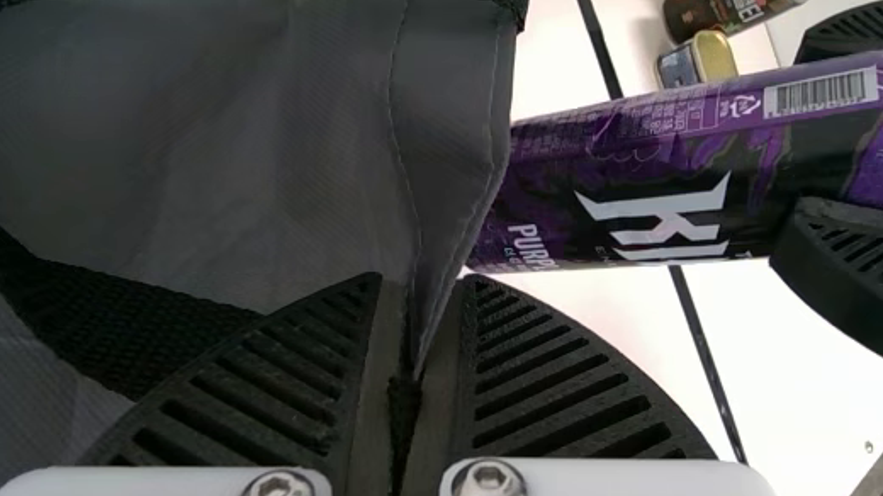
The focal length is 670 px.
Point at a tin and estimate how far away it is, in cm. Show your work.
Position in the image: (700, 60)
Edge pixels: (658, 63), (732, 53)
Size in pixels = √((732 − 658)² + (63 − 53)²) = 75 px
Physical size ≈ 6.4 cm
Depth = focal length × physical size / size in pixels = 670 × 6.4 / 75 = 57.2 cm
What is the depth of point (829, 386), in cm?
69.9
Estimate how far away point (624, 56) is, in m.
0.595
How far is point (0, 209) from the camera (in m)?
0.191
